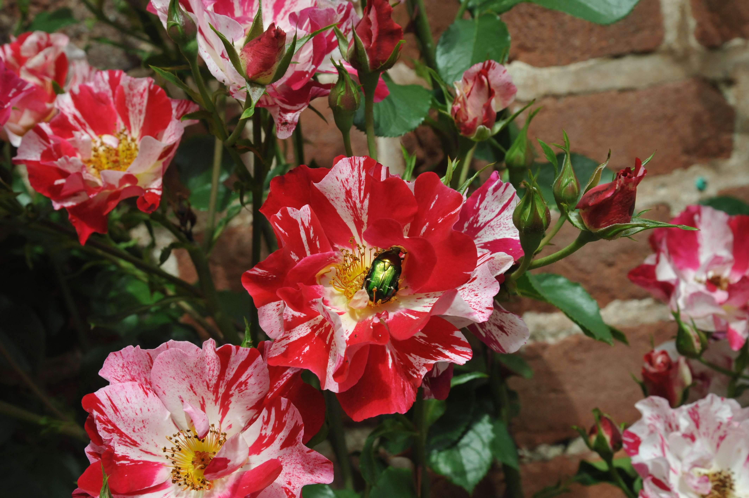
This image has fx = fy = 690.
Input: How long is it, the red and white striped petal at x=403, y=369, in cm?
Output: 3.7 cm
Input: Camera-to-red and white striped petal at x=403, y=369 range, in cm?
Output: 18.6 cm
